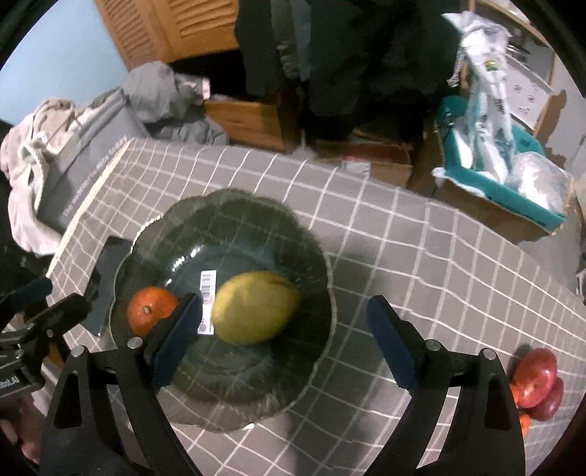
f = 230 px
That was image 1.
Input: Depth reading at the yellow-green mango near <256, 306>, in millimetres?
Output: Approx. 162mm.
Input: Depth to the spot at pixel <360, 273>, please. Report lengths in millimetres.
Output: Approx. 212mm.
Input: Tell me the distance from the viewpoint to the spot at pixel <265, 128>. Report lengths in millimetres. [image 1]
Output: Approx. 699mm.
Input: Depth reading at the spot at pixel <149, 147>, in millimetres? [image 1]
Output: Approx. 354mm.
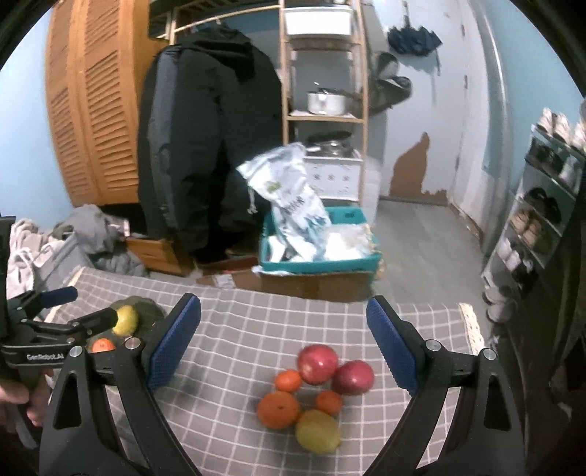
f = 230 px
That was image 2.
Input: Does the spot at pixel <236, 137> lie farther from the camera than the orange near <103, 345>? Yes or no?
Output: Yes.
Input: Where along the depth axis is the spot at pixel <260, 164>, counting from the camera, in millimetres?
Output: Approx. 598mm.
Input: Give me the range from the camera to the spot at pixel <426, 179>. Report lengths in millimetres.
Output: Approx. 1494mm.
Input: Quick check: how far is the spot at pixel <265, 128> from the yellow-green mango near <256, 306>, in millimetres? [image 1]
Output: Approx. 681mm.
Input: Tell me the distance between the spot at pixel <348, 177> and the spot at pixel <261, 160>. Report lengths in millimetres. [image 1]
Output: Approx. 115mm.
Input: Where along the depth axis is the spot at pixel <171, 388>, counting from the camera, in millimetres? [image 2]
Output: Approx. 303mm.
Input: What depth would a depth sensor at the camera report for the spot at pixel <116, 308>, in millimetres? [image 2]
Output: Approx. 424mm.
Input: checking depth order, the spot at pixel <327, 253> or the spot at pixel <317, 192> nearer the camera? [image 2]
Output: The spot at pixel <327, 253>.
